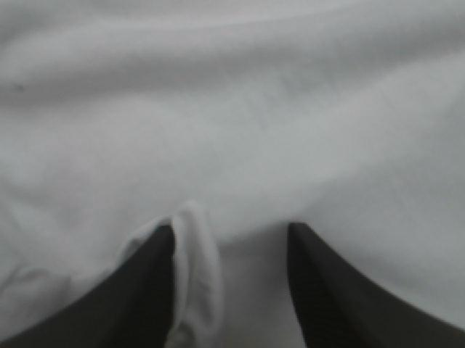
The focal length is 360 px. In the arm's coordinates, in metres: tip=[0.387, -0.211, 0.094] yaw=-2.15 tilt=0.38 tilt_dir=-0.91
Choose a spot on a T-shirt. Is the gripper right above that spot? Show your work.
T-shirt: at (254, 109)
Going straight down, the gripper lands at: (229, 240)
Offset right in the image ≈ 0.011 m
Offset up in the image ≈ 0.049 m
Image right, in the arm's axes = (cos(yaw), sin(yaw)) = (cos(-2.15), sin(-2.15)) = (-0.547, -0.837)
Image up, in the arm's axes = (-sin(yaw), cos(yaw)) = (0.837, -0.547)
Move = offset right × image right + offset up × image up = 0.011 × (-0.547, -0.837) + 0.049 × (0.837, -0.547) = (0.035, -0.036) m
Goal = tip + move = (0.387, -0.211) + (0.035, -0.036) = (0.422, -0.247) m
Length of the move = √(0.035² + (-0.036)²) = 0.050 m
Lined up (within 0.02 m)? 0.050 ≥ 0.02, so no
